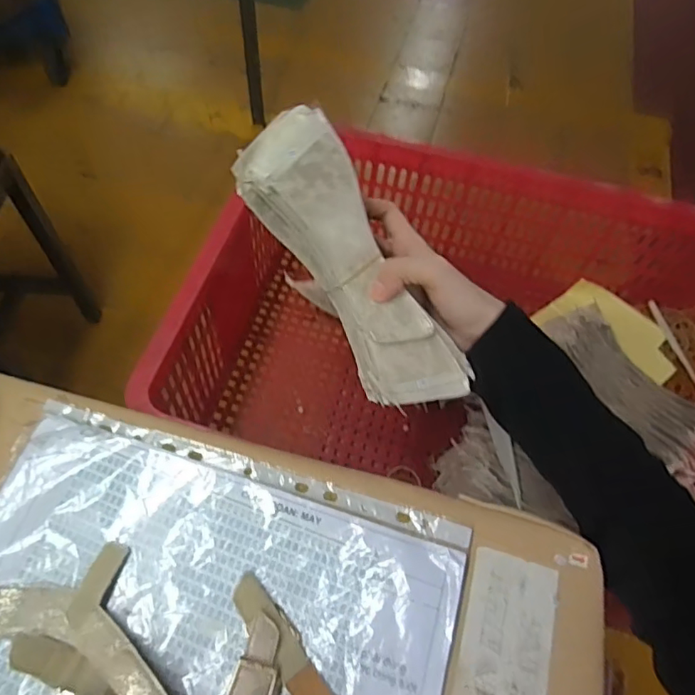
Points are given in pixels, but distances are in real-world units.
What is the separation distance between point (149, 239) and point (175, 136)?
1.345ft

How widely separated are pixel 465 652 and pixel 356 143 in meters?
0.526

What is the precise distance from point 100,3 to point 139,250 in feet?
4.152

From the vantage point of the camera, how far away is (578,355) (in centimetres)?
65.4

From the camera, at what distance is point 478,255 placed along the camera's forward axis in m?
0.752

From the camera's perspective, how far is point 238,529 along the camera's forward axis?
0.354 metres

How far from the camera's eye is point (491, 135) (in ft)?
5.667

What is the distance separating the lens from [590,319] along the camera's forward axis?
2.203 feet

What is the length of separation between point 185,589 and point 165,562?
0.021 metres

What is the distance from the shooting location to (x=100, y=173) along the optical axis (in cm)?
148.4

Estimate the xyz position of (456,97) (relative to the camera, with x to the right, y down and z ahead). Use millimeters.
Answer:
(358, -826, 1776)

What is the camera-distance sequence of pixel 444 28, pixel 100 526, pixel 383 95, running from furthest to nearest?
pixel 444 28, pixel 383 95, pixel 100 526

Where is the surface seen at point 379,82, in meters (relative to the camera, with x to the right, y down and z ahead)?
(0.104, -0.887, 1.781)

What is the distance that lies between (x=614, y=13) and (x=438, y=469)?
1.925m

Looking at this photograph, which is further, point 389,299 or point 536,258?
point 536,258

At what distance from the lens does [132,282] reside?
1.287m

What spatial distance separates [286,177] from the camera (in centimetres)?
34.8

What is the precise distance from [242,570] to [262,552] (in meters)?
0.015

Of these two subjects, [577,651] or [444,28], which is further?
[444,28]

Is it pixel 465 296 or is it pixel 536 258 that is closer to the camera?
pixel 465 296

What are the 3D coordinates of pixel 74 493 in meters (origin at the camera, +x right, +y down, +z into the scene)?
(-0.179, 0.095, 0.356)

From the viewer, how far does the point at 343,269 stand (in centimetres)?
37.7

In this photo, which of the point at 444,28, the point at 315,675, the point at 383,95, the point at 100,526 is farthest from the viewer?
the point at 444,28
